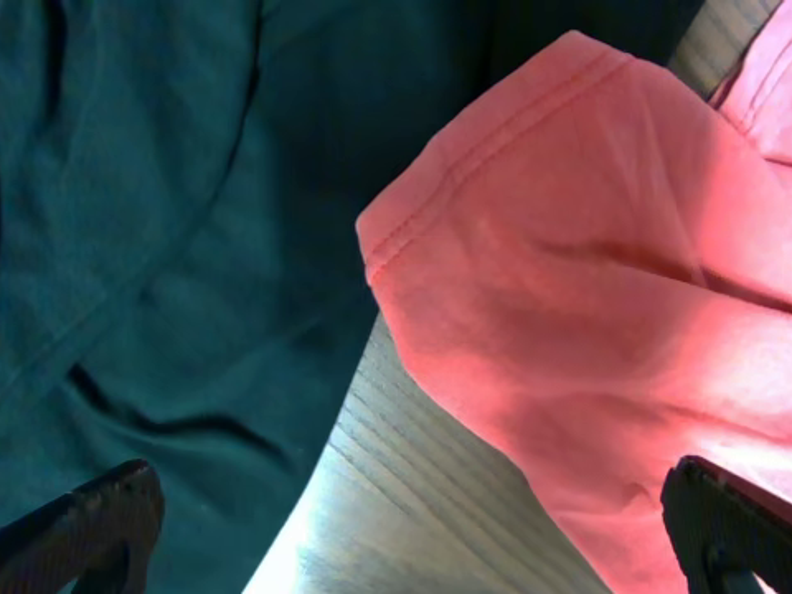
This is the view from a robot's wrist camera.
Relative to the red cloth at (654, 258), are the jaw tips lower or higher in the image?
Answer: lower
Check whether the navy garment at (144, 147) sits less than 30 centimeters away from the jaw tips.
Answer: yes
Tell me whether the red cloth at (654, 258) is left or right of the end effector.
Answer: right
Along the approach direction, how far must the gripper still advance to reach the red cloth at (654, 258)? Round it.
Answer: 12 centimeters
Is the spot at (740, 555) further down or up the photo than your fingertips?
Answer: down
